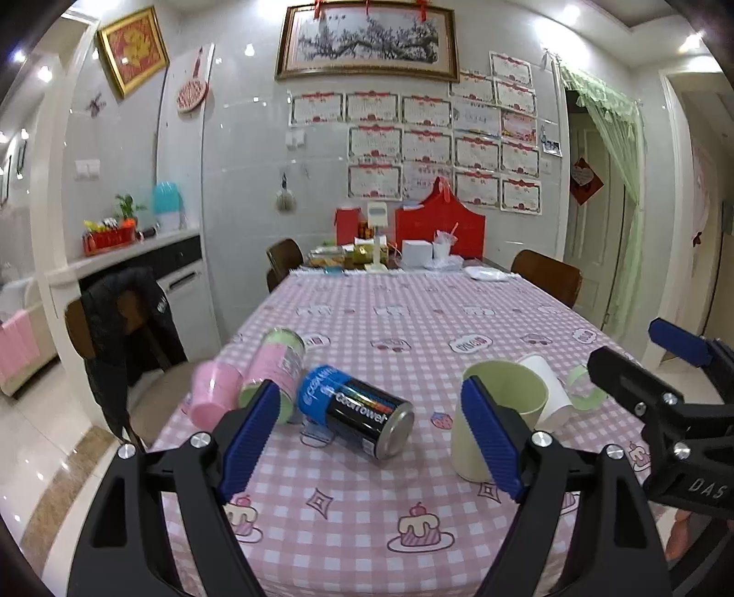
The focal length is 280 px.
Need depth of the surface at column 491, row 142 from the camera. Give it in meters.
1.237
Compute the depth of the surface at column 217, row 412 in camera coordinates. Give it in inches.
10.2
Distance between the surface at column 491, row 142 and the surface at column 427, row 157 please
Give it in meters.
0.384
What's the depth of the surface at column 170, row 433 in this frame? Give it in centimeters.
25.6
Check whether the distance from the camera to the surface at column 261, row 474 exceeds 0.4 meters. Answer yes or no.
No
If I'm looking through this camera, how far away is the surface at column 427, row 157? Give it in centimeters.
127.9
